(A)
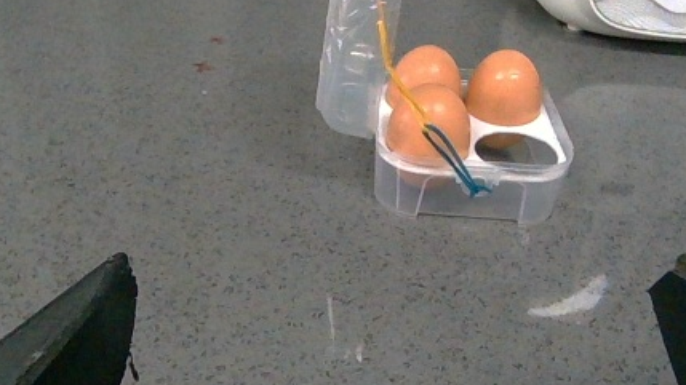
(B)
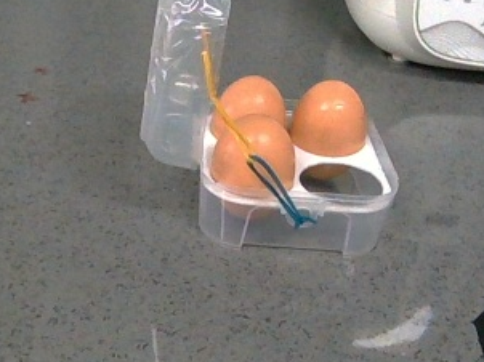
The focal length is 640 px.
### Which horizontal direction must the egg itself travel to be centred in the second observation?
left

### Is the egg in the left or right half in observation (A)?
right

